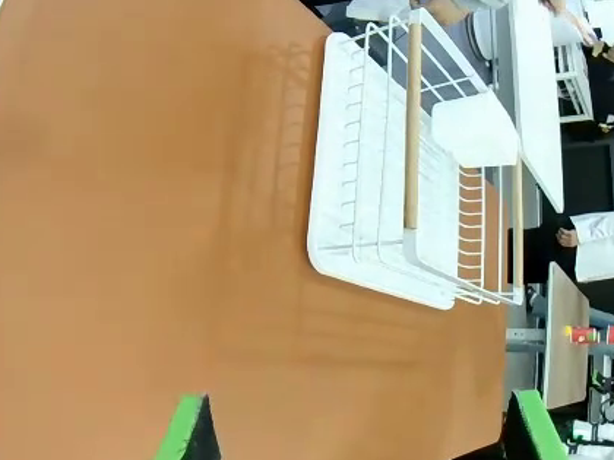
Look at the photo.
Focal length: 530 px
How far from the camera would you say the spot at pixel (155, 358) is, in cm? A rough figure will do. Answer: 42cm
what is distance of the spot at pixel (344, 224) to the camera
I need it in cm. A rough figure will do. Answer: 65cm
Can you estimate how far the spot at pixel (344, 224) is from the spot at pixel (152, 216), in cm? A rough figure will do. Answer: 28cm
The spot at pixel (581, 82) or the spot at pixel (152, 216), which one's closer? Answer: the spot at pixel (152, 216)
